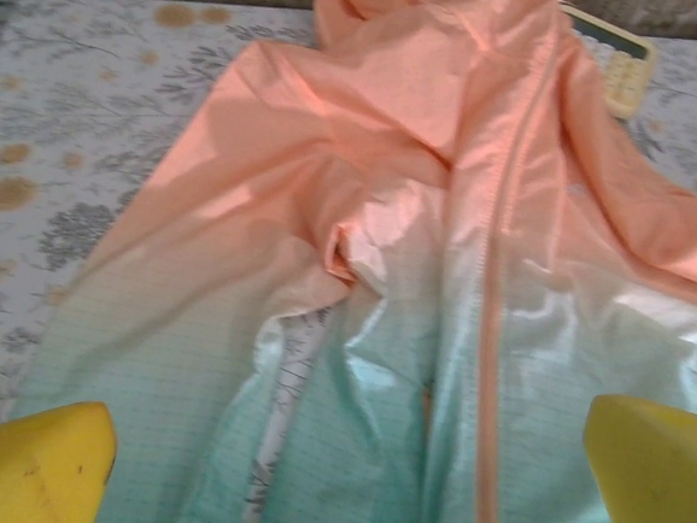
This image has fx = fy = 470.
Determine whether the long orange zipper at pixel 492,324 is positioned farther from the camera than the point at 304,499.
Yes.
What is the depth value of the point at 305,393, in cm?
30.5
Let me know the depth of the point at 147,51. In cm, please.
43.4
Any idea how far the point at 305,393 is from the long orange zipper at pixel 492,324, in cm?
13.5
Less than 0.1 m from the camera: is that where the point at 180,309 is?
No.
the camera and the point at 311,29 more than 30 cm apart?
Yes.
